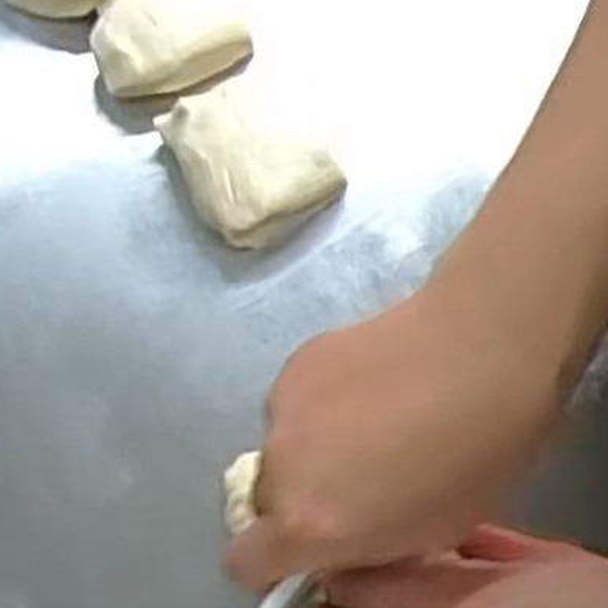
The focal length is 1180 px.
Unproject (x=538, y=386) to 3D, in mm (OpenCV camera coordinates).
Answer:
(68, 24, 336)

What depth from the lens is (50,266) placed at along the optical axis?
1.637 feet

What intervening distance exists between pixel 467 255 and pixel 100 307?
0.652 ft

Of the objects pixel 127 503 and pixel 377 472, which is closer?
pixel 377 472

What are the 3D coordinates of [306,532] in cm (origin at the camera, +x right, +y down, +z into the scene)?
(0.1, 6.7, 34.1)

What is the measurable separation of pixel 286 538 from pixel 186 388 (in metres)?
0.15

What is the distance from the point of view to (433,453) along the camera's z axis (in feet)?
1.11

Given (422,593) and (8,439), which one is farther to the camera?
(8,439)

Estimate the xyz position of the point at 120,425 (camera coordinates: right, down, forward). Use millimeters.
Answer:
(-74, 49, 476)

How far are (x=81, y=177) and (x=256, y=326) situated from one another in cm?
10.4

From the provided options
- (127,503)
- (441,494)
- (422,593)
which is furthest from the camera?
(127,503)

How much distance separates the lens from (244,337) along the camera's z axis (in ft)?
1.59

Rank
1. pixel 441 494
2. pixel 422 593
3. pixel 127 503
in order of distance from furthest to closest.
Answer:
pixel 127 503 → pixel 422 593 → pixel 441 494

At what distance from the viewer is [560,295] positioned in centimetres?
33.3

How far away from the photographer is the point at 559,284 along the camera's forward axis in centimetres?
33.3

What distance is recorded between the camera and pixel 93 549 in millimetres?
466

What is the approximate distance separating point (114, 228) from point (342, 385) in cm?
19.0

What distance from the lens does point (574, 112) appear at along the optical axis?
33.4cm

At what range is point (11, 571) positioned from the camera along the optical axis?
18.32 inches

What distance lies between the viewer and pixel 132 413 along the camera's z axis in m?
0.48

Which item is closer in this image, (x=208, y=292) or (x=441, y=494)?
(x=441, y=494)

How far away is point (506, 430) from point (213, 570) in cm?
17.1

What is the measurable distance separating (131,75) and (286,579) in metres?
0.24
